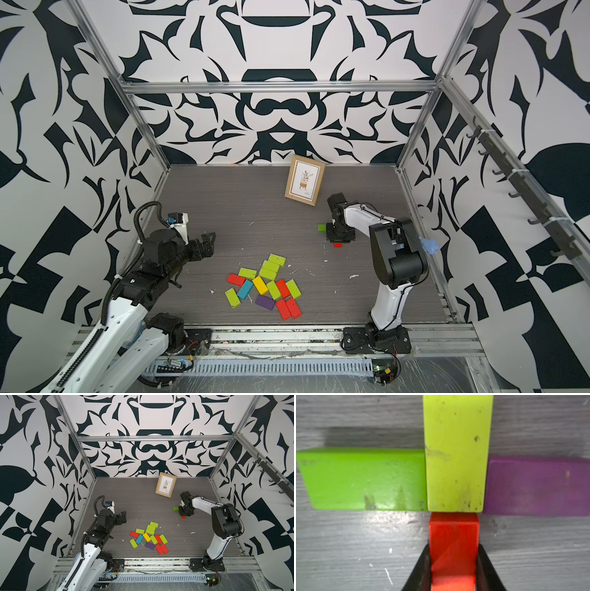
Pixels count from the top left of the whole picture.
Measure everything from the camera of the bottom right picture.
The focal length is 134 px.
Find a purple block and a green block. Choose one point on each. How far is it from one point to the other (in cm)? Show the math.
Purple block: pixel (544, 488), depth: about 6.7 cm
Green block: pixel (364, 480), depth: about 6.5 cm
Difference in the image plane: about 8.8 cm
Depth difference = 6.7 - 6.5 = 0.2 cm
Straight-line distance = sqrt(difference in the image plane^2 + depth difference^2) = sqrt(8.8^2 + 0.2^2) = 8.8 cm
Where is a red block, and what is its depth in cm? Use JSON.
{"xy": [454, 533], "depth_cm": 7.2}
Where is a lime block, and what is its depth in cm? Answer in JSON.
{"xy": [457, 440], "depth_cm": 5.8}
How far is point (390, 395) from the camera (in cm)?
6.4
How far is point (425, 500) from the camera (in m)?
0.067
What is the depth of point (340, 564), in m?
0.097
